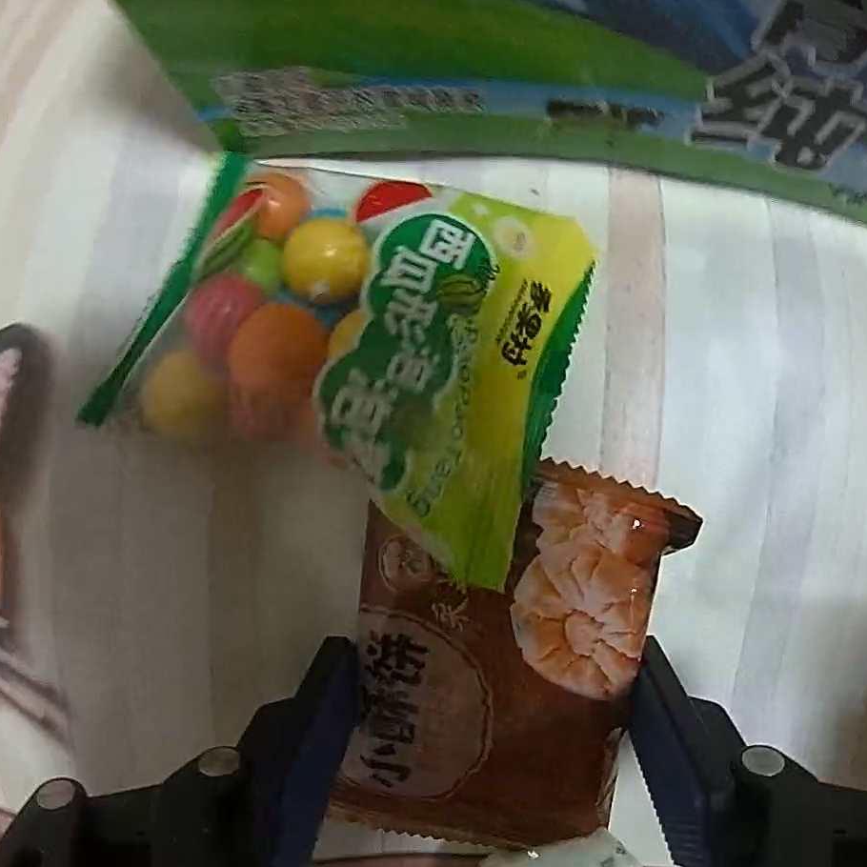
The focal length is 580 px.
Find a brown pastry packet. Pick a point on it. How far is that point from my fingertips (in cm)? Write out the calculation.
Where the fingertips would meet: at (487, 649), depth ~ 13.1 cm
Brown pastry packet: at (494, 704), depth ~ 10.5 cm
Ahead = object depth - fingertip depth = 10.5 - 13.1 = -2.6 cm
Right of the fingertips ~ 0.1 cm
Down from the fingertips ~ 0.4 cm
Total distance = sqrt(ahead**2 + right**2 + down**2) = sqrt((-2.6)**2 + 0.1**2 + 0.4**2) = 2.6 cm
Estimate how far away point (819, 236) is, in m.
0.119
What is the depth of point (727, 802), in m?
0.066
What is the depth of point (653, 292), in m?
0.119
